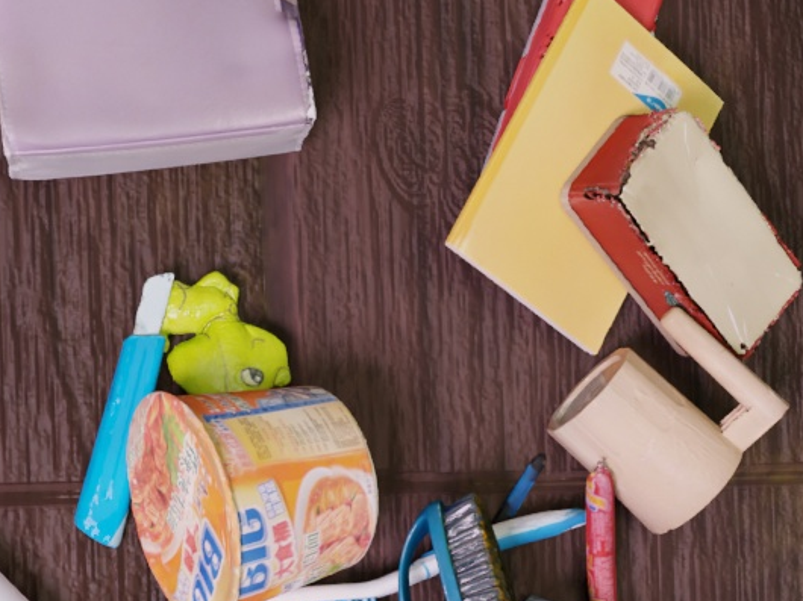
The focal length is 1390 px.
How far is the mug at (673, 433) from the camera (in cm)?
94.1
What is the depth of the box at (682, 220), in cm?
93.0
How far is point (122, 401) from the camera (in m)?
0.91
